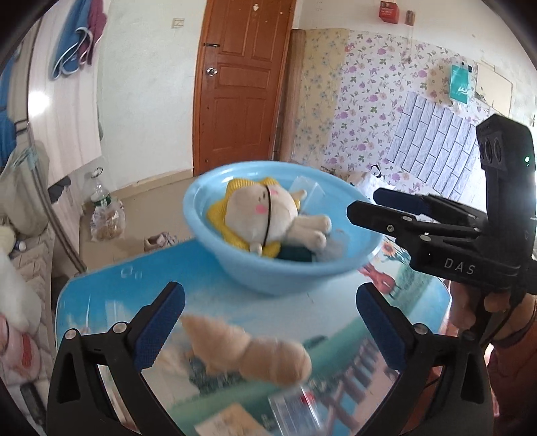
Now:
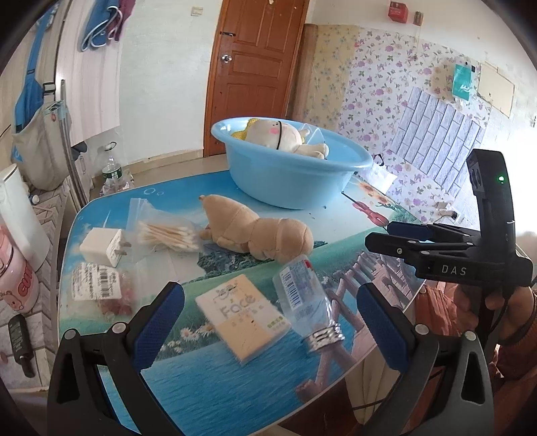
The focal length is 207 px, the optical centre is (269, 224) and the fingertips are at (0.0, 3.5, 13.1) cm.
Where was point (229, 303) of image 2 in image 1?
[227, 435]
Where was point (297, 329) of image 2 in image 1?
out of view
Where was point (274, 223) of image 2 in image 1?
[267, 352]
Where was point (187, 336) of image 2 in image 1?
out of view
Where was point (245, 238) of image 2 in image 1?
[236, 368]
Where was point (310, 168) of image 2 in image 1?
[307, 275]
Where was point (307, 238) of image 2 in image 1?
[303, 370]
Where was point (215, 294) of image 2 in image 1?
[213, 427]
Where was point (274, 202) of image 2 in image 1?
[267, 290]
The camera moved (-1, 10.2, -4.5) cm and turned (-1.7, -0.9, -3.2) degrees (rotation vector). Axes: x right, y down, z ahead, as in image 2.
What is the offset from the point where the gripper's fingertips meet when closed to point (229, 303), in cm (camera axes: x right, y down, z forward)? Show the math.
Same point in image 1: (227, 435)
Lens distortion: too large to triangulate
Depth ≈ 14.6 cm
Right of the camera ≈ -3.1 cm
Down from the camera ≈ 6.0 cm
From the fingertips = (right, down, depth) − fingertips = (-3.1, 6.0, 14.6) − (0.0, 3.5, 13.1) = (-3.1, 2.5, 1.5) cm
Between the fingers? no
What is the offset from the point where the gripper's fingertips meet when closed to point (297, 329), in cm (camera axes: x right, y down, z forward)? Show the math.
Same point in image 1: out of view, so can't triangulate
Depth ≈ 14.3 cm
Right of the camera ≈ 2.2 cm
Down from the camera ≈ 8.0 cm
From the fingertips = (right, down, depth) − fingertips = (2.2, 8.0, 14.3) − (0.0, 3.5, 13.1) = (2.2, 4.5, 1.2) cm
Between the fingers? no
